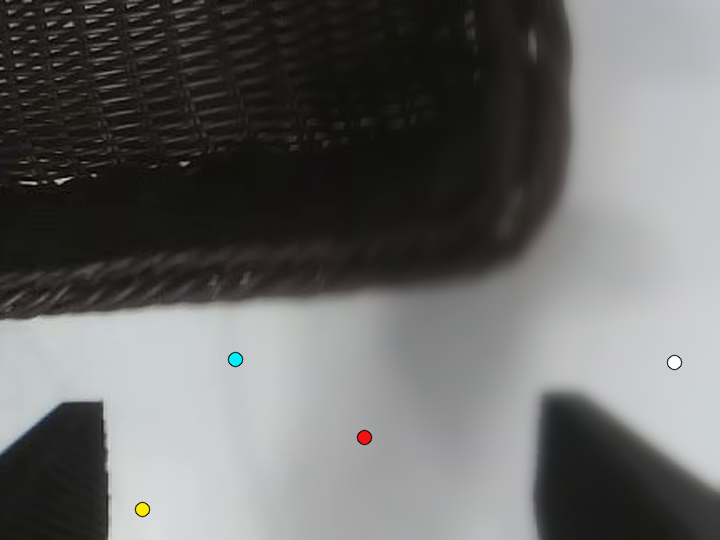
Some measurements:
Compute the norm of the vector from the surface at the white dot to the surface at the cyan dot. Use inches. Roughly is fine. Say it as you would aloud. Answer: Seven inches.
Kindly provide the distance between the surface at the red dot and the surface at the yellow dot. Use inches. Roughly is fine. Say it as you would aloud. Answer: Five inches.
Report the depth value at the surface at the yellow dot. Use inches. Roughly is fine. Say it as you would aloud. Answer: Fifteen inches.
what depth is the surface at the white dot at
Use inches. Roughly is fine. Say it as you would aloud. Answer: Twelve inches.
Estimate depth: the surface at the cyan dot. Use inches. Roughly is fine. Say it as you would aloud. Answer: Fifteen inches.
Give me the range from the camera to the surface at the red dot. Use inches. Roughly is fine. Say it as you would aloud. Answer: Fourteen inches.
